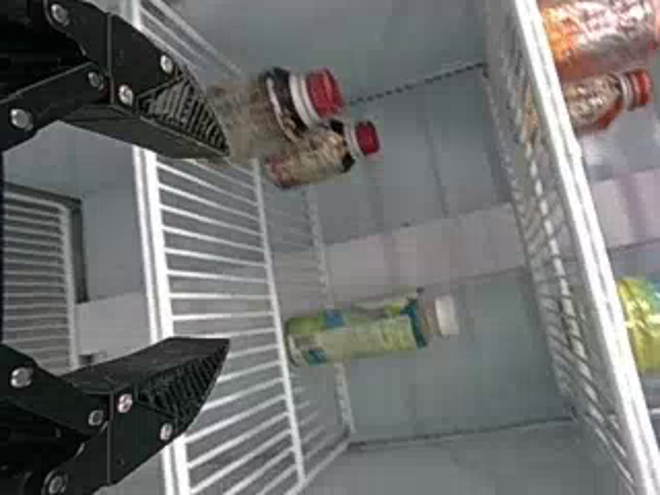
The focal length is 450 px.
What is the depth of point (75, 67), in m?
0.118
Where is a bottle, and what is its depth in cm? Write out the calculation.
Pixel: (337, 145)
Edges: (271, 180), (374, 128)
Size in the image = √((374 − 271)² + (180 − 128)²) = 115 px
Physical size ≈ 13.1 cm
Distance = focal length × physical size / size in the image = 450 × 13.1 / 115 = 51.3 cm
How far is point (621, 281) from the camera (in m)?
0.298
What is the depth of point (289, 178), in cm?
50.9
